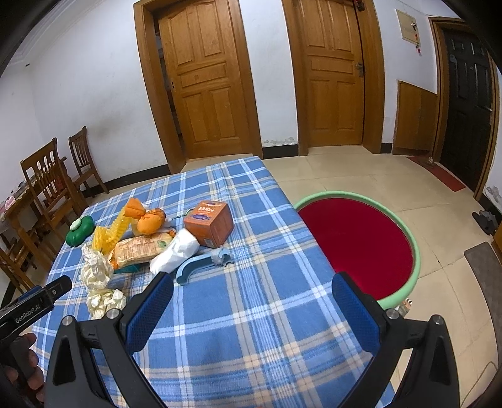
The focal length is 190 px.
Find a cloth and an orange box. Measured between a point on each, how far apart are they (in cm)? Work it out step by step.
Cloth: pixel (257, 330), depth ~ 16.2 cm
Orange box: pixel (210, 222), depth ~ 22.8 cm
Difference across the image ~ 11.5 cm
Depth difference = 22.8 - 16.2 = 6.6 cm
Straight-line distance = sqrt(difference across the image**2 + depth difference**2) = sqrt(11.5**2 + 6.6**2) = 13.3 cm
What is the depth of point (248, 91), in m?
1.409
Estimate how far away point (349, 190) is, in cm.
126.4
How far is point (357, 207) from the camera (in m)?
0.339
